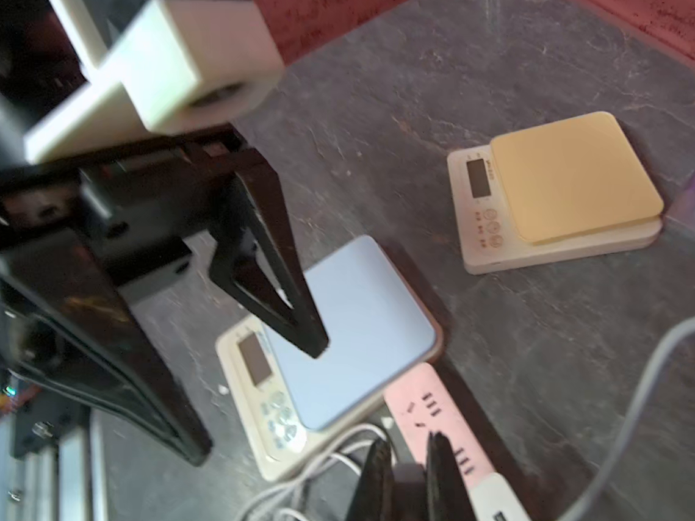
Tell me how far into the scene the spot at pixel 129,157 sits, measured from the camera. In centimeters, please.
16.1 centimeters
Please compute the straight-line distance between the spot at pixel 461,127 and the spot at pixel 631,68. In centimeters, please.
21.1 centimeters
Give an estimate of the distance between the spot at pixel 472,478 and the spot at pixel 149,44. In centimeters, please.
29.2 centimeters
Quick one: the spot at pixel 692,220 or the spot at pixel 461,127, which is farther out from the camera?
The spot at pixel 461,127
What's nearer the camera in this picture, the spot at pixel 266,229 or the spot at pixel 631,68?
The spot at pixel 266,229
Which sits further from the lens, the spot at pixel 149,44 or the spot at pixel 472,478?
The spot at pixel 472,478
The spot at pixel 692,220 to the spot at pixel 266,229, how far? In centimeters, please.
36.5 centimeters
